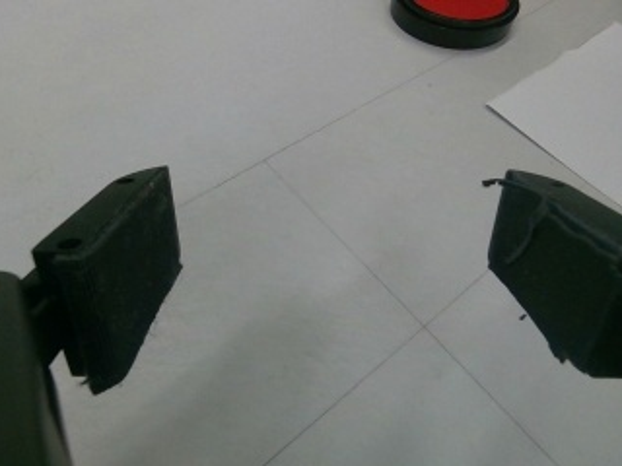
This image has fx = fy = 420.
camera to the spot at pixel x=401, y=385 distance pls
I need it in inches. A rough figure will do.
5 in.

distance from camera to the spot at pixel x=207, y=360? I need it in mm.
132 mm.

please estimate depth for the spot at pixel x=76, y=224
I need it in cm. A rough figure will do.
8 cm.

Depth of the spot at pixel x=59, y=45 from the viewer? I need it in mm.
212 mm.

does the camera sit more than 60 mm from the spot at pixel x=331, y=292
Yes.

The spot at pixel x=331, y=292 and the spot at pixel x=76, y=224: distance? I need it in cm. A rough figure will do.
9 cm.

